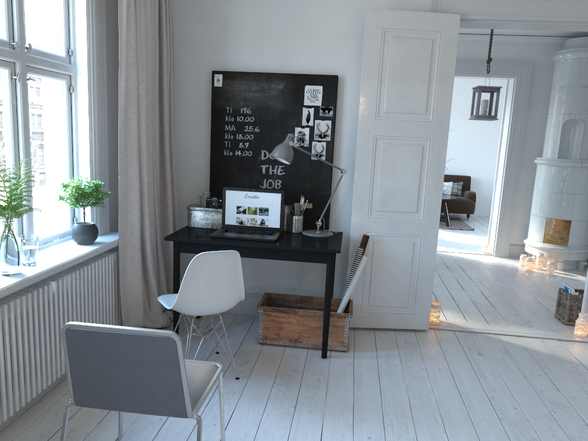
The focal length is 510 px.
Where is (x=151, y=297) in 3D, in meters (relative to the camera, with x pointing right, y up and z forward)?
(-0.99, -0.48, 3.56)

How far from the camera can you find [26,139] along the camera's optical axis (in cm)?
267

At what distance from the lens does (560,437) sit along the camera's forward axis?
2617 millimetres

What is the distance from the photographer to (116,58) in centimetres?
346

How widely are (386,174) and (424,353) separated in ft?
4.29

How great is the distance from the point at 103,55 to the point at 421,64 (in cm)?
214

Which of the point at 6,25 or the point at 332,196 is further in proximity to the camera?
the point at 332,196

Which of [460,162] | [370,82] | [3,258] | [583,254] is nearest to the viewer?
[3,258]

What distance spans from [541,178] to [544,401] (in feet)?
13.1

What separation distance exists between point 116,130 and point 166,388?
2.28m

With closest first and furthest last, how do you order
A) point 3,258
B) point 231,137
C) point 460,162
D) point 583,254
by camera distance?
1. point 3,258
2. point 231,137
3. point 583,254
4. point 460,162

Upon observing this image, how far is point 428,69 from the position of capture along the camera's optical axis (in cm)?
361

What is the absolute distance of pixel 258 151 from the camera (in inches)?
154

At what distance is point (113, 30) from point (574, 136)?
5277 millimetres

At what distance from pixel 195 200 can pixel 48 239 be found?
131 cm

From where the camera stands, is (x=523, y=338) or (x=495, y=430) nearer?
(x=495, y=430)

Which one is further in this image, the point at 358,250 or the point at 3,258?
the point at 358,250

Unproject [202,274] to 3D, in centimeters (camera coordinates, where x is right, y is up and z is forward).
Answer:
(-50, -24, 280)

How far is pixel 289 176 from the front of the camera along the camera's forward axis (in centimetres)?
390

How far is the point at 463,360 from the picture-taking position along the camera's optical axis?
349cm

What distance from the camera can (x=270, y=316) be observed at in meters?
3.54

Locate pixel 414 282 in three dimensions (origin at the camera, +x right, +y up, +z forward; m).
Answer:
(0.92, -0.40, 3.90)

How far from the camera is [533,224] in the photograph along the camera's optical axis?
6392mm
